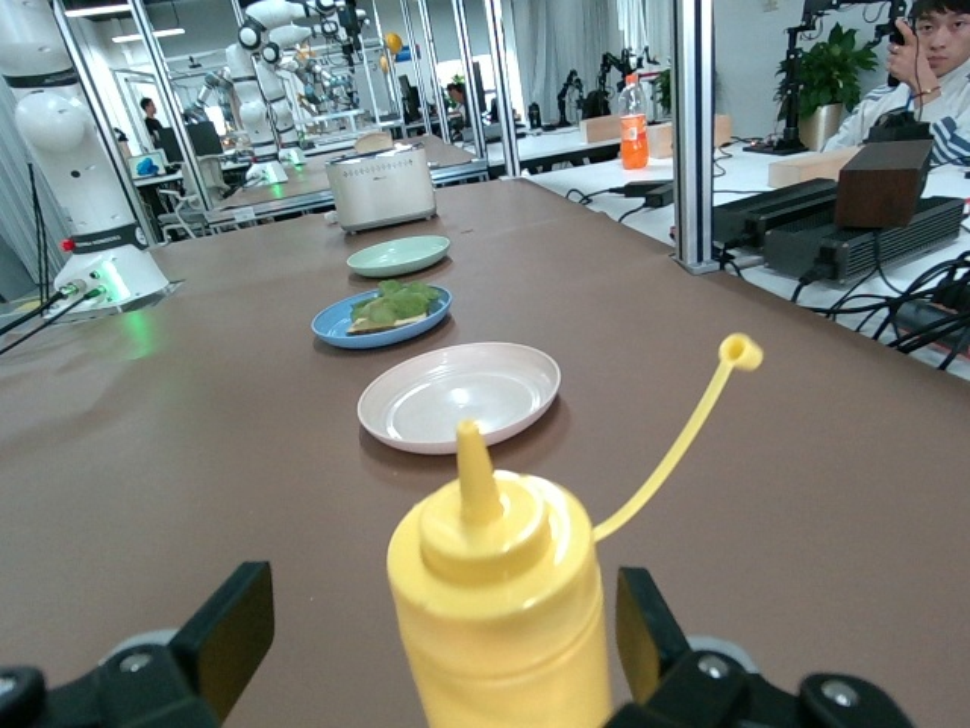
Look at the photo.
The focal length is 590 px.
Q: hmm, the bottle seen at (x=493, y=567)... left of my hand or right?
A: Right
